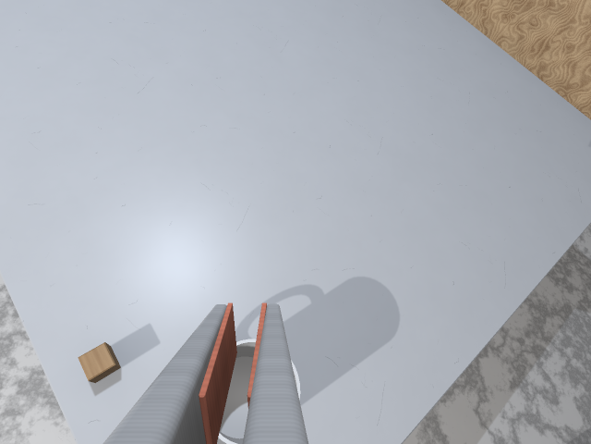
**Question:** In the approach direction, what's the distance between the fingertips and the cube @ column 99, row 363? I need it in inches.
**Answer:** 8.6 inches

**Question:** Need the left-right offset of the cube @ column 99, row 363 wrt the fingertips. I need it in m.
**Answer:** 0.200 metres left

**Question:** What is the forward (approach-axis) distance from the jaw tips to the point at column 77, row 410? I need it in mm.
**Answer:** 199 millimetres

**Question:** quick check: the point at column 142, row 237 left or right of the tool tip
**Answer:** Left

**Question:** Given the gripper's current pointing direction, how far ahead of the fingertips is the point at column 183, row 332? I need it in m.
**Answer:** 0.277 metres

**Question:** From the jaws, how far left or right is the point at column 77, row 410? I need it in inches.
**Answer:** 8.8 inches left

